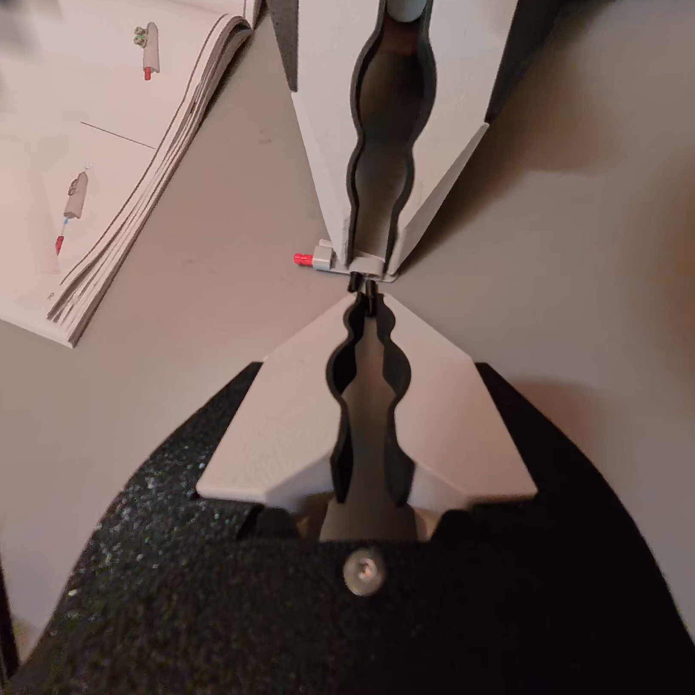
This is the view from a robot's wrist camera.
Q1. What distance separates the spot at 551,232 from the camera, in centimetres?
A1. 15.0 cm

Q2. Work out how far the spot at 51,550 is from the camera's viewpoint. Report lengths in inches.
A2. 5.8 in

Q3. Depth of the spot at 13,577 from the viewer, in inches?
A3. 5.8 in

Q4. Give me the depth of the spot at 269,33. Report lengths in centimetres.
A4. 19.3 cm

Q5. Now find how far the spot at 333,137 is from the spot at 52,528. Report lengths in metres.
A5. 0.187 m

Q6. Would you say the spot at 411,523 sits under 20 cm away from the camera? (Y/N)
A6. Y

